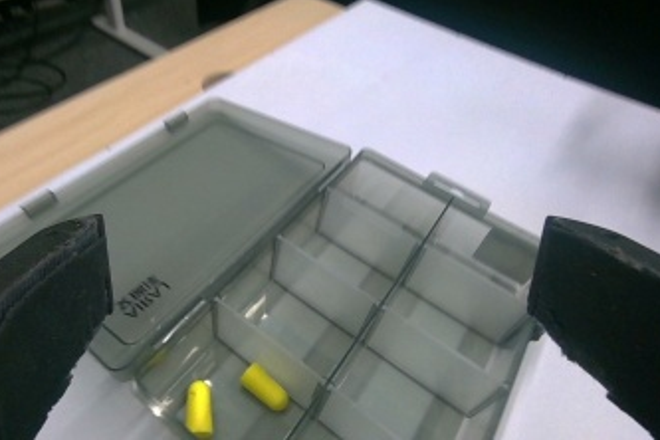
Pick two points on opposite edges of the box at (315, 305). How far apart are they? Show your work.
Physical size ~ 28.9 cm
Edge pixels: (22, 207), (516, 372)
Size in pixels = sqrt((516 - 22)**2 + (372 - 207)**2) = 521 px
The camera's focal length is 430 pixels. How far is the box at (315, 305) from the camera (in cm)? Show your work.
Depth = focal length * physical size / size in pixels = 430 * 28.9 / 521 = 23.9 cm
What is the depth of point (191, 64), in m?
0.45
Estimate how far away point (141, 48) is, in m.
1.76
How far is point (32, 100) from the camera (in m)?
1.49
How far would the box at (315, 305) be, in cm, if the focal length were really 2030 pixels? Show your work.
Depth = focal length * physical size / size in pixels = 2030 * 28.9 / 521 = 112.6 cm
